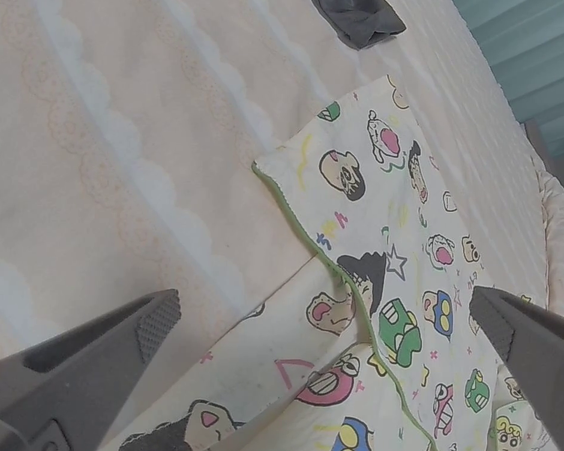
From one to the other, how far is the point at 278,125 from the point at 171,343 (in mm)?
138

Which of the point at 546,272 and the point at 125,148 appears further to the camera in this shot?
the point at 546,272

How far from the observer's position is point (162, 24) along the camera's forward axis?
0.153 metres

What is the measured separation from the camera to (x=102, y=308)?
124 mm

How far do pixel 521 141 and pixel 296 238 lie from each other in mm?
1066

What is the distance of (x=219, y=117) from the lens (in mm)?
169

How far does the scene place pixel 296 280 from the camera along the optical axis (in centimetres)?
18.1

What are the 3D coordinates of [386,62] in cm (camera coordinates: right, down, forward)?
(11.9, -18.5, 30.8)

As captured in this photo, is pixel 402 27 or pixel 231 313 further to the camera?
pixel 402 27

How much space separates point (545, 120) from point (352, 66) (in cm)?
155.5

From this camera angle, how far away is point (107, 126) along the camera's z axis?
132 mm

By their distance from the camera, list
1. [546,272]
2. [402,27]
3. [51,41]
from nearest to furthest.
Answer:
[51,41] < [402,27] < [546,272]

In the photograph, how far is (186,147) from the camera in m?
0.156

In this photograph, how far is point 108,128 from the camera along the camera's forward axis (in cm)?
13.2

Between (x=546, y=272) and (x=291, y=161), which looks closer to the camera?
(x=291, y=161)

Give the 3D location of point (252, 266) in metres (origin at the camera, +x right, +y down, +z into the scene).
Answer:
(-0.016, 0.022, 0.169)

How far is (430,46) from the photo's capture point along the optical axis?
1.452 feet

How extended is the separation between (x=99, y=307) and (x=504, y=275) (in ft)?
1.664

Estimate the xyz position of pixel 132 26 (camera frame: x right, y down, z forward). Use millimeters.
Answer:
(-87, -104, 141)

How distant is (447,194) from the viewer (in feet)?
1.043

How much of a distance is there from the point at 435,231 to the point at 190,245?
0.247 meters

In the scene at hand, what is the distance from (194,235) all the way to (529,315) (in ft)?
0.449

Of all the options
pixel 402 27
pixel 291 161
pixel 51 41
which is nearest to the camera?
pixel 51 41
